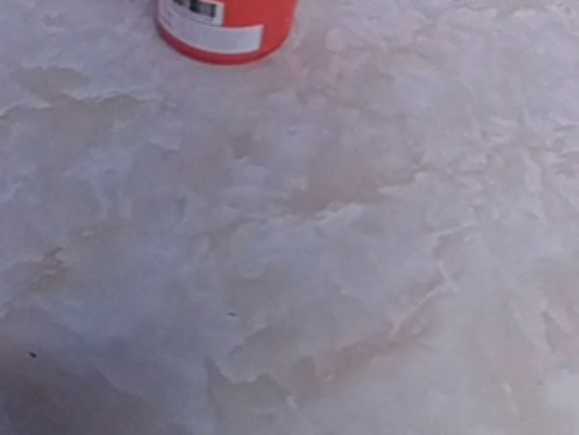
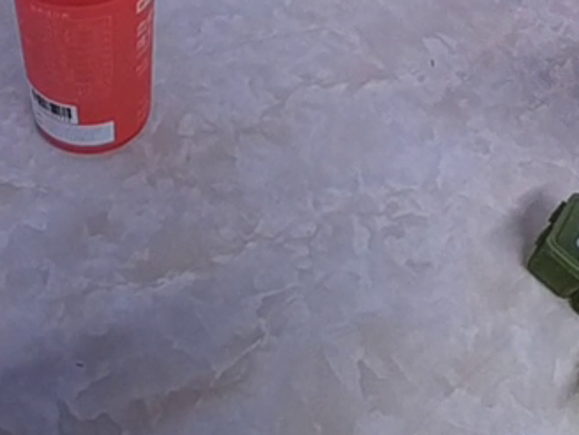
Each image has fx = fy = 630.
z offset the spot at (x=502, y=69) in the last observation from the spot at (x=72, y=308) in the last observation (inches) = 4.9
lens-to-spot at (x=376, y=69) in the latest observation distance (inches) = 12.6
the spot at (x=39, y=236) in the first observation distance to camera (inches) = 7.0
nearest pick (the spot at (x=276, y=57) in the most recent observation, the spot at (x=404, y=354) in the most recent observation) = spot at (x=404, y=354) in the most recent observation
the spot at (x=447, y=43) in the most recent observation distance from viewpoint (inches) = 13.6
